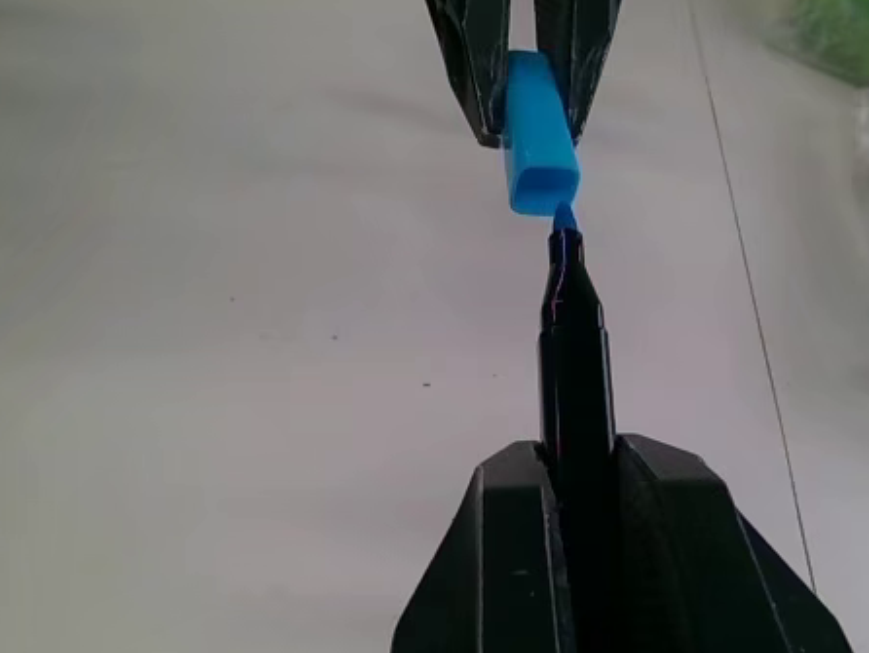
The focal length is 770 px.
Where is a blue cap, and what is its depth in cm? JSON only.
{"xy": [540, 154], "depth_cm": 11.7}
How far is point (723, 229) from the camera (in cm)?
36.1
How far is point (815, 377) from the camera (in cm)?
33.5
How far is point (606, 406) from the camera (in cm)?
9.4
